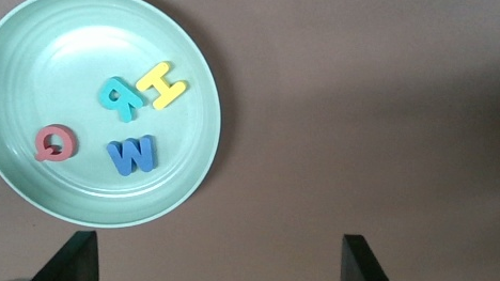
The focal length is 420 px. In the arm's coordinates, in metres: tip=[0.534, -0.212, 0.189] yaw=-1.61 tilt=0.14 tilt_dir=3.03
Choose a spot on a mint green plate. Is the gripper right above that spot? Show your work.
Mint green plate: at (45, 64)
Spot straight below the gripper: (237, 119)
Error right in the image ≈ -0.156 m
Error up in the image ≈ 0.050 m
Image right, in the arm's axes = (cos(yaw), sin(yaw)) = (cos(-1.61), sin(-1.61)) = (-0.039, -0.999)
Image up, in the arm's axes = (-sin(yaw), cos(yaw)) = (0.999, -0.039)
Move = error right × image right + error up × image up = -0.156 × (-0.039, -0.999) + 0.050 × (0.999, -0.039) = (0.056, 0.154) m
New position = tip + move = (0.534, -0.212) + (0.056, 0.154) = (0.590, -0.058) m
Length of the move = √(0.056² + 0.154²) = 0.164 m
Lined up (within 0.02 m)? 0.164 ≥ 0.02, so no
